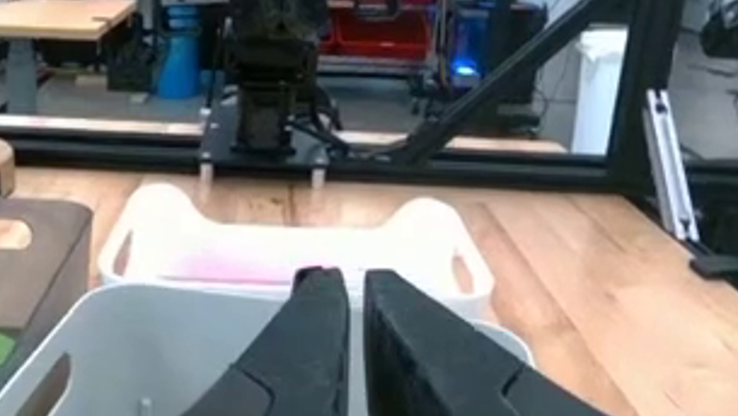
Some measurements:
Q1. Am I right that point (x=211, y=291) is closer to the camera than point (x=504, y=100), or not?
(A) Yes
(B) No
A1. A

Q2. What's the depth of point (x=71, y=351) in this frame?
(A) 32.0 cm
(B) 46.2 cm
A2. A

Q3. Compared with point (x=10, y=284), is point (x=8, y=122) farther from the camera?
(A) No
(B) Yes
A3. B

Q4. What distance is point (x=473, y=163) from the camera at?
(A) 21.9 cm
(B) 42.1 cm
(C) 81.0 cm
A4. C

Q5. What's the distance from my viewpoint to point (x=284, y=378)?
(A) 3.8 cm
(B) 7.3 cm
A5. B

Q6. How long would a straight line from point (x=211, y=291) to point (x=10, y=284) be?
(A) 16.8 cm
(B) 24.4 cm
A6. A

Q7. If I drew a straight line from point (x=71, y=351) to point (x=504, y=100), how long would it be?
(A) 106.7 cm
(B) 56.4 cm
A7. B

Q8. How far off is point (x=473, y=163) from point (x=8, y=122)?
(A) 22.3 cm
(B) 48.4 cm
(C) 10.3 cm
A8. B

